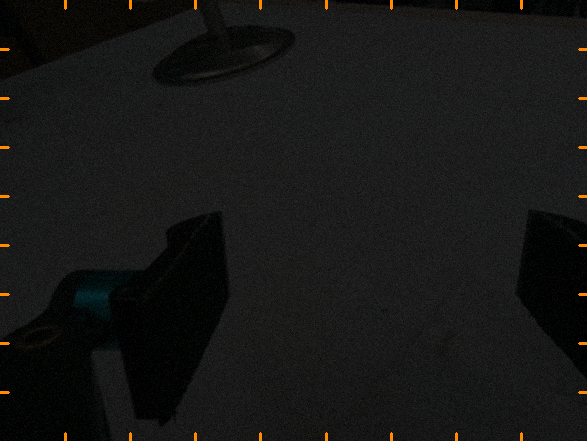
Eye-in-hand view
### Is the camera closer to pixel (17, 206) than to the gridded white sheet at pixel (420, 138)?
Nope.

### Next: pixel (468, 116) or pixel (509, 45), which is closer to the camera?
Should be pixel (468, 116).

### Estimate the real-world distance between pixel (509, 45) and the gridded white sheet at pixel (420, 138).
Around 0.147 meters, point to point.

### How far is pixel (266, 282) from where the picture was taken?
Approximately 0.170 meters.

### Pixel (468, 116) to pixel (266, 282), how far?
I'd say 0.158 meters.

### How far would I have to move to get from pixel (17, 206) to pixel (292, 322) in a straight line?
Approximately 0.214 meters.

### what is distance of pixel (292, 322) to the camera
It's roughly 0.152 meters from the lens.

